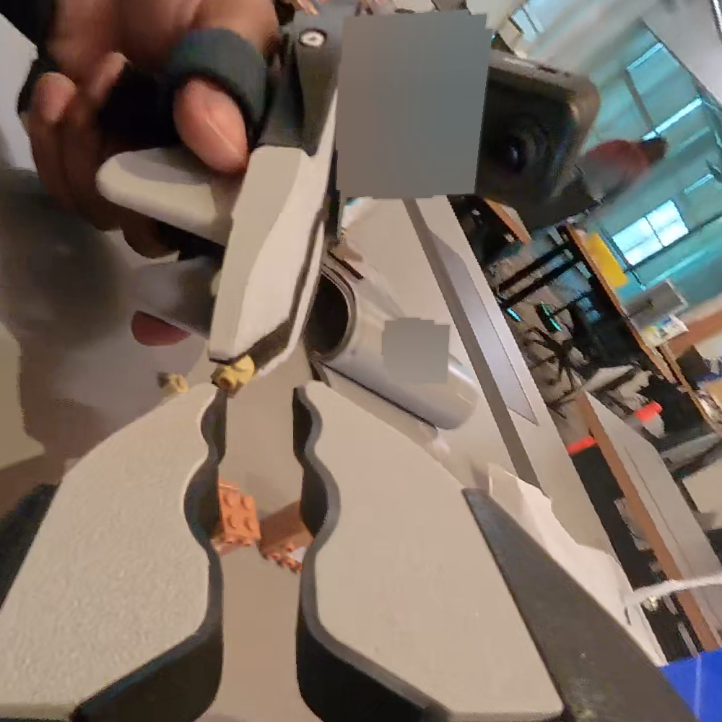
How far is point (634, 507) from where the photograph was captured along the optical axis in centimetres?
164.5

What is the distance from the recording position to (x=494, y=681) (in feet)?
0.217

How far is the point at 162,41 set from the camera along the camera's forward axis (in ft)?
0.647

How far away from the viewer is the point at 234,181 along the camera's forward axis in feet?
0.525

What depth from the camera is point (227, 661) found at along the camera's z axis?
0.585 feet

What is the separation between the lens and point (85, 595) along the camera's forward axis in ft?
0.219

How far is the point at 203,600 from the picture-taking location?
69 mm

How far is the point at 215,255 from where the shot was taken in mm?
199
